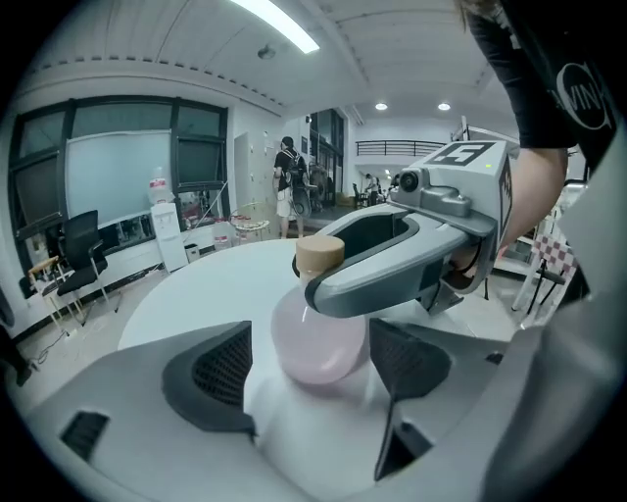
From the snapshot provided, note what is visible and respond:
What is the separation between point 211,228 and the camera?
2067 mm

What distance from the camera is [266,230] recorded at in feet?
8.28

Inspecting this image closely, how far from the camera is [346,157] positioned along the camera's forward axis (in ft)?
19.90

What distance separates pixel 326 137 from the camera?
4.87 meters

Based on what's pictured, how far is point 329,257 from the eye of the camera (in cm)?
10.4

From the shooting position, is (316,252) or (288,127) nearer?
(316,252)

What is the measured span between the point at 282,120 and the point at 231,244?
296.5 cm

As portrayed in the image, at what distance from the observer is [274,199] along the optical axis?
2533 mm

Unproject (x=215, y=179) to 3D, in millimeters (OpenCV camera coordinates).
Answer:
(-1738, -1239, 2189)

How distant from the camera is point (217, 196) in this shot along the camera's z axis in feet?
7.60

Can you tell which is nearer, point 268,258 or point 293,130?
point 268,258

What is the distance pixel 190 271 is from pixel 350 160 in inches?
296.32

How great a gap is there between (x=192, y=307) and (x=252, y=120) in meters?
3.34

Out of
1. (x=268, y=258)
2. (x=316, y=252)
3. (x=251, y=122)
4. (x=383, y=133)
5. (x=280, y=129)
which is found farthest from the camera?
(x=383, y=133)

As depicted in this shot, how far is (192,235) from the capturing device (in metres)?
1.83

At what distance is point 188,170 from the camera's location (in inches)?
69.01

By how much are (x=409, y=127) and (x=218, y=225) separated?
27.484 ft

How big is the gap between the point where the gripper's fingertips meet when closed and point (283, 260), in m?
0.23

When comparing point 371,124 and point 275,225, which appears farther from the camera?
point 371,124

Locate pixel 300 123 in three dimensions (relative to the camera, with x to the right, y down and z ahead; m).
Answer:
(-0.339, -3.305, 3.140)

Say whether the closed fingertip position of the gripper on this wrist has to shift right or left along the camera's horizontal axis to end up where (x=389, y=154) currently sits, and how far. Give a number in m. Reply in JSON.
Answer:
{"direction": "right", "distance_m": 3.597}

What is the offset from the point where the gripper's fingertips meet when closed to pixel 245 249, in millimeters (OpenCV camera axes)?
(-187, -54, 259)

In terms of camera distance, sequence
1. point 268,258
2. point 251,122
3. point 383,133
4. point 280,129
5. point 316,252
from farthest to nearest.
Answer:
point 383,133 → point 280,129 → point 251,122 → point 268,258 → point 316,252

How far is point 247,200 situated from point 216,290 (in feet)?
7.52

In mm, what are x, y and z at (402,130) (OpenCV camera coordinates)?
(4124, -5533, 5130)

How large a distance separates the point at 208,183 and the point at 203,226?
0.76m
